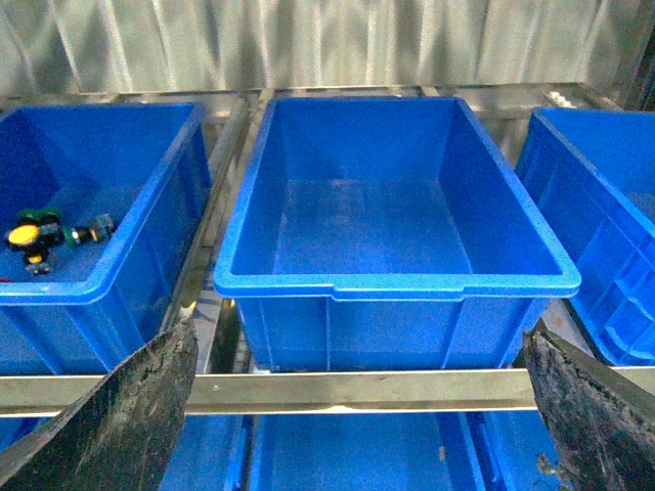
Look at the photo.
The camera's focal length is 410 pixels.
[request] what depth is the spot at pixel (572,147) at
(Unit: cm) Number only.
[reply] 59.8
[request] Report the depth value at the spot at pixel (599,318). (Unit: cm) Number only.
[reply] 49.8
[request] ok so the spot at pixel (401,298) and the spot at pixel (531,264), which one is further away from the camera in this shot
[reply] spot at pixel (531,264)
